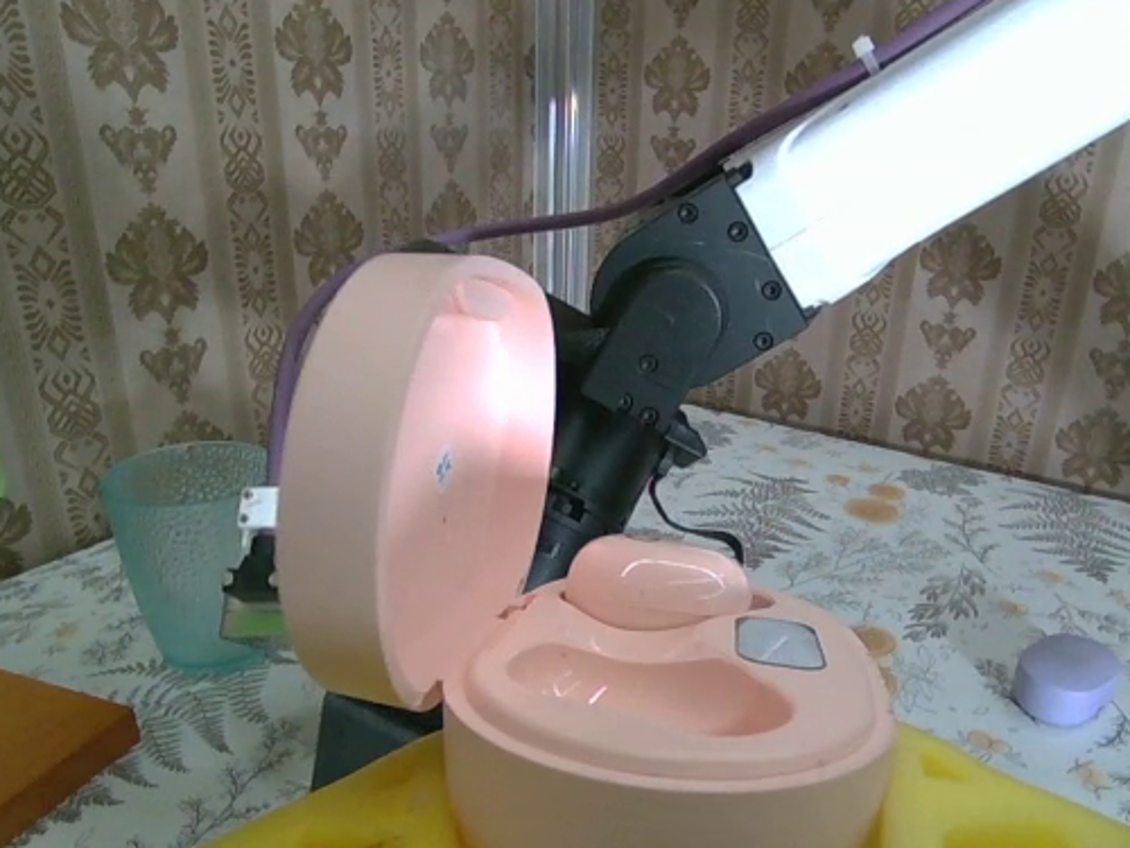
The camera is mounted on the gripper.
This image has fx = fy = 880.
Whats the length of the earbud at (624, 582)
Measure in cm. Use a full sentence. From one end to the other, the earbud at (624, 582) is roughly 1.9 cm.
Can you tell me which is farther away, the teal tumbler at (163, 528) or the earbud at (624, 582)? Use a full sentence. Between the earbud at (624, 582) and the teal tumbler at (163, 528), the one that lies farther from the camera is the teal tumbler.
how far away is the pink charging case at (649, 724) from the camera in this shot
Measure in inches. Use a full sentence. Seen from the camera, the pink charging case at (649, 724) lies at a depth of 2.8 in.
